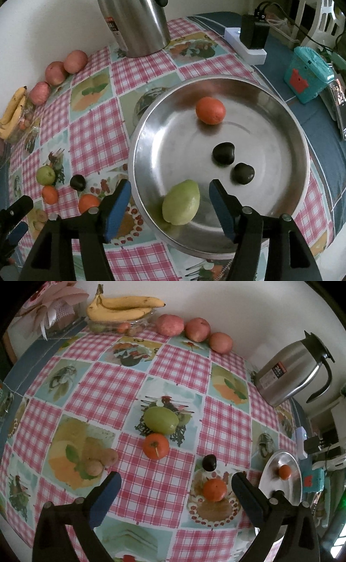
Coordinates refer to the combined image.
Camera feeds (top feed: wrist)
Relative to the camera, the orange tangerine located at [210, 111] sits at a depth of 172 mm.
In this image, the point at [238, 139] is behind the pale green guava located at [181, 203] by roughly 47 mm.
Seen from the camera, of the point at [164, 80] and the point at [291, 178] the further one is the point at [164, 80].
